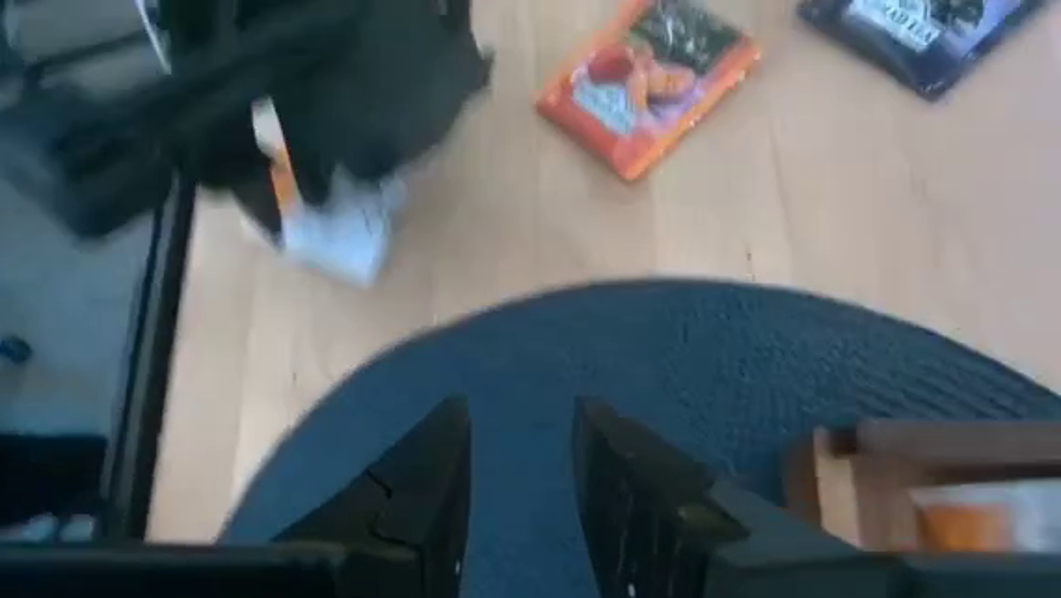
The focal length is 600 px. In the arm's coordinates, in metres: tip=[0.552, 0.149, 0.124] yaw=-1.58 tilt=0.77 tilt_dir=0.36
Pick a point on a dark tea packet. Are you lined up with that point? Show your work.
Dark tea packet: pixel (922, 38)
Where the gripper would land if it went straight down: (607, 498)
Error right in the picture ≈ 0.132 m
Error up in the picture ≈ 0.163 m
Picture right, in the arm's axes = (cos(yaw), sin(yaw)) = (cos(-1.58), sin(-1.58)) = (-0.009, -1.000)
Picture up, in the arm's axes = (-sin(yaw), cos(yaw)) = (1.000, -0.009)
Move = error right · picture right + error up · picture up = 0.132 · (-0.009, -1.000) + 0.163 · (1.000, -0.009) = (0.162, -0.133) m
Target = tip + move = (0.552, 0.149) + (0.162, -0.133) = (0.714, 0.016) m
Distance to move = √(0.162² + (-0.133)²) = 0.210 m
Lined up (within 0.02 m)? 0.210 ≥ 0.02, so no
